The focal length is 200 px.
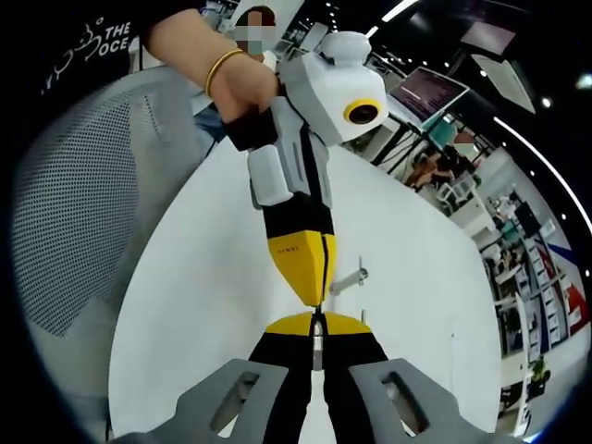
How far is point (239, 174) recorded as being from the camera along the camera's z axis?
0.949 ft

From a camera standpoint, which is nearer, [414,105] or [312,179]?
[312,179]

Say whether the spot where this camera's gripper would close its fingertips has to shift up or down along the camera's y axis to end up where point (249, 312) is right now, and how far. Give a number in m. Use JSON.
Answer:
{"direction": "down", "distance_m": 0.031}

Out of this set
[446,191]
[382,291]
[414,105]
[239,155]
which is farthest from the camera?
[446,191]

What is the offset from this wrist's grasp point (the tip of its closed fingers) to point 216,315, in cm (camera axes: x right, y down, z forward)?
(-9.8, 3.1, 4.3)

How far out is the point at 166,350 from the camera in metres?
0.121

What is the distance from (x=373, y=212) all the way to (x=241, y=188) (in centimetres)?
27.0

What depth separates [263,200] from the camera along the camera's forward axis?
0.099 meters

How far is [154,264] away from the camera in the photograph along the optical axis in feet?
0.526

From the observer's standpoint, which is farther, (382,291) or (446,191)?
(446,191)

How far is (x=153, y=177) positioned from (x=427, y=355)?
20.51 inches

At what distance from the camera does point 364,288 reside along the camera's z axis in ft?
0.907

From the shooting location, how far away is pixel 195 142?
0.257 meters

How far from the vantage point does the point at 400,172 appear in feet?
6.604

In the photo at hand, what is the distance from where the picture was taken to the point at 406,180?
2.037 m

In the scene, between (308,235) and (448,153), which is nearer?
(308,235)

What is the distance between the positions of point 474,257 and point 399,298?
710 millimetres

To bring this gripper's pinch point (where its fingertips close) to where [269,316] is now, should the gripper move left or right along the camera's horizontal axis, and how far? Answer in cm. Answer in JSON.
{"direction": "left", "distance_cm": 4.7}

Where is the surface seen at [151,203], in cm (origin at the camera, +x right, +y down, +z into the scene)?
(-21.0, -3.0, 19.8)

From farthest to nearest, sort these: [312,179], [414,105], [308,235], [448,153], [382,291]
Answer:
[448,153] → [414,105] → [382,291] → [312,179] → [308,235]

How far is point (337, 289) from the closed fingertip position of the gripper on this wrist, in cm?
11.9

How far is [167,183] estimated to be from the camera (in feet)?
0.717

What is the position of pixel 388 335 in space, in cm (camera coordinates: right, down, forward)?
(12.1, 16.7, 24.5)

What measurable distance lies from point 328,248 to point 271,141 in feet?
0.258

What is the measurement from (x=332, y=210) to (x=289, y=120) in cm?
24.3

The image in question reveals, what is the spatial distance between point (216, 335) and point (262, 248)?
12.0cm

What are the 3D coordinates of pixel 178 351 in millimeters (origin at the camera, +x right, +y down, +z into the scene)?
(-125, 121, 128)
